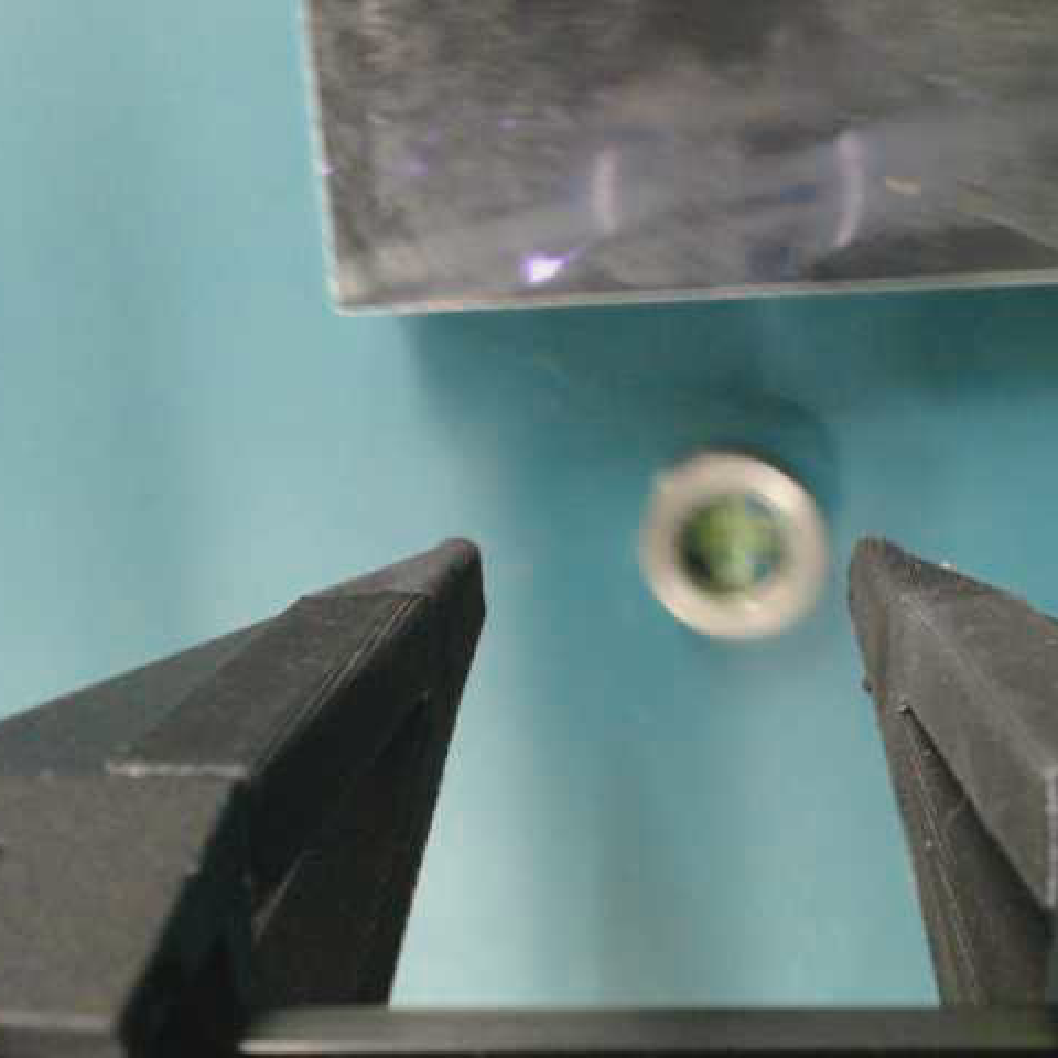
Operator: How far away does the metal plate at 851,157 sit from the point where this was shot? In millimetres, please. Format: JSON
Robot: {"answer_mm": 168}
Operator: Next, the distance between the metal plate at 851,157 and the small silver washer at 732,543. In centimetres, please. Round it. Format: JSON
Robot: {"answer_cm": 6}
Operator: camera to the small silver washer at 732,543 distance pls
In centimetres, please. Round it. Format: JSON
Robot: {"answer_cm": 21}
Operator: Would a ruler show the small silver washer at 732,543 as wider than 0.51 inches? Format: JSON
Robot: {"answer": true}
